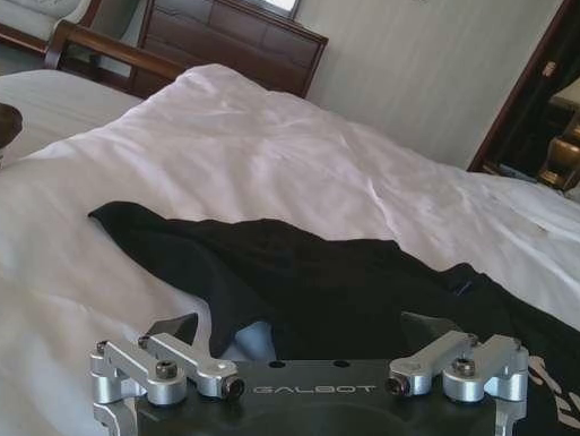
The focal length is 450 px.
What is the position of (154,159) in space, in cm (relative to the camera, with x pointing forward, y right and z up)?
(51.0, -15.7, 6.8)

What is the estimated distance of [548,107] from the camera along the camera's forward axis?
131.59 inches

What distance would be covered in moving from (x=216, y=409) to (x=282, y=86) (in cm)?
295.2

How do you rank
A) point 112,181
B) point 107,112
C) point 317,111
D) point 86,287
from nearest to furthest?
point 86,287
point 112,181
point 107,112
point 317,111

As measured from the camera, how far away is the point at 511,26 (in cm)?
329.5

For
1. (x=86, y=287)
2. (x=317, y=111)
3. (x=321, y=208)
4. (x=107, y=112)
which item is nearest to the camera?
(x=86, y=287)

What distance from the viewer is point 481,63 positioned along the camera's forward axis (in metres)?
3.388

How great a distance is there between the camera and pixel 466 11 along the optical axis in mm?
3238

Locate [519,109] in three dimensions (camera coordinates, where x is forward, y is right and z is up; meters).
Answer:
(3.401, 1.733, 0.820)

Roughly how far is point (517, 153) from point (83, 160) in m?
3.661

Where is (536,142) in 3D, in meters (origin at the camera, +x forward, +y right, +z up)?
(3.420, 1.870, 0.575)

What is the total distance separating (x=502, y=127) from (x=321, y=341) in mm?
3605

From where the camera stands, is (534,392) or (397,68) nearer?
(534,392)

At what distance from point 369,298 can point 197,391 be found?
30.9 centimetres

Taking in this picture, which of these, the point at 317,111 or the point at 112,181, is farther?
the point at 317,111

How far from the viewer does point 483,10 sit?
324.1cm

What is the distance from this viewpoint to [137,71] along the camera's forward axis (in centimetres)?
281.3

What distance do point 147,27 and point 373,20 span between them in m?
1.585

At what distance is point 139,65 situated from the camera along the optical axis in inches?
57.90

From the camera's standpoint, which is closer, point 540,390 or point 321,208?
point 540,390

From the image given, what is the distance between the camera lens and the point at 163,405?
0.119 m

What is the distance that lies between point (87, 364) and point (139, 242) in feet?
0.431

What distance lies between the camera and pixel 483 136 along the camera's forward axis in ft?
11.855
